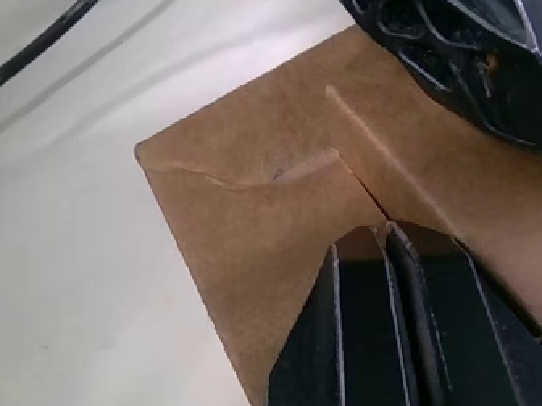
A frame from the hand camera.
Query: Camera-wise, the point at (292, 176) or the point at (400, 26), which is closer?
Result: the point at (400, 26)
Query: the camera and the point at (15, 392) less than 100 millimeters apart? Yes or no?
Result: no
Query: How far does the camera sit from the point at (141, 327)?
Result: 169 millimeters
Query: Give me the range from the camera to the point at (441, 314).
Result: 70 millimeters
